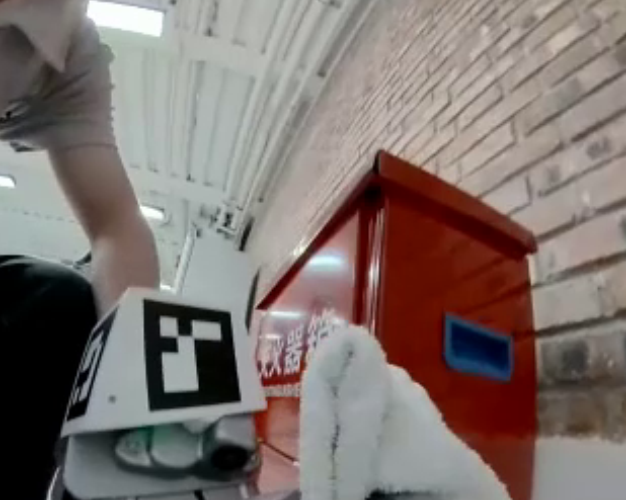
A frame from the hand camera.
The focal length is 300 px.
Order the cloth at (353, 442) and the spot at (367, 187) by distance to the camera: which is closest?
the cloth at (353, 442)
What distance is the spot at (282, 84) from the camera at?
237.1 cm
How far do you reckon the cloth at (353, 442) is from the spot at (517, 361)?
20.2 cm
Depth estimate for the spot at (227, 496), please.
12.2 cm
Give me the direct distance from the spot at (489, 245) to the box at (410, 280).
10.6 cm
